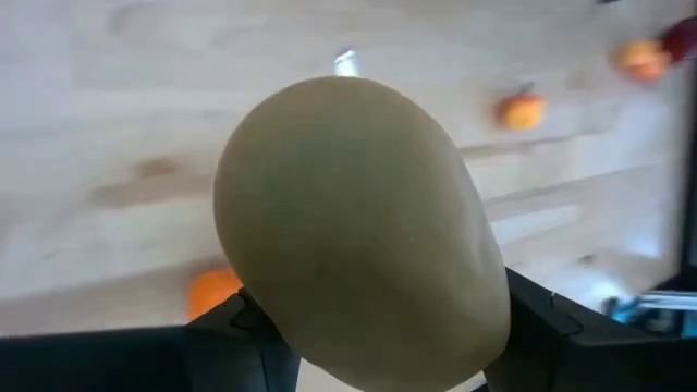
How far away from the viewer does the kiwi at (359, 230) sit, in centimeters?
5.8

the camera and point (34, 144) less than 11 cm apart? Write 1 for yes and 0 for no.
0

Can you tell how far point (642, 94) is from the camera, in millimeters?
436

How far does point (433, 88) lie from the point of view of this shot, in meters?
0.274

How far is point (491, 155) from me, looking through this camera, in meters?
0.315

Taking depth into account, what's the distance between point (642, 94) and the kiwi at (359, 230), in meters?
0.540

